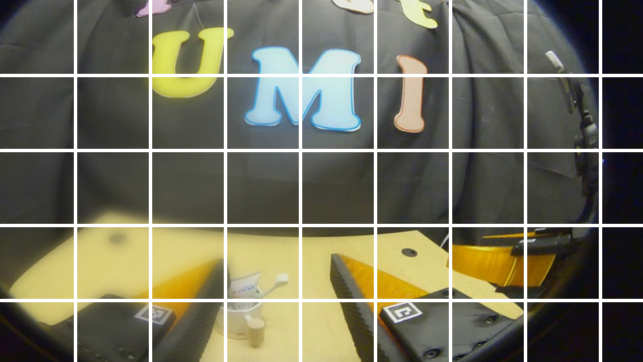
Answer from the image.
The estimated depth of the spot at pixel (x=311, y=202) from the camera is 80.1 cm.
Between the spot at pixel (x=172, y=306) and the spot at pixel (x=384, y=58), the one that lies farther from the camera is the spot at pixel (x=384, y=58).
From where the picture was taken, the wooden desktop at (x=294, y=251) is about 63.5 cm away.
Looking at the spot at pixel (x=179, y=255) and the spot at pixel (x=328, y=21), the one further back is the spot at pixel (x=328, y=21).
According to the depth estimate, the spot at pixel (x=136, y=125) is 57.9 cm from the camera.
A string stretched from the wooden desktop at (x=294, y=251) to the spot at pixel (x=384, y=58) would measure 87.4 cm.
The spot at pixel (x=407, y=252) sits 66.6 cm from the camera.
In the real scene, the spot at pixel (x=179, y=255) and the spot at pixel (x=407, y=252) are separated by 70.8 cm, point to point.
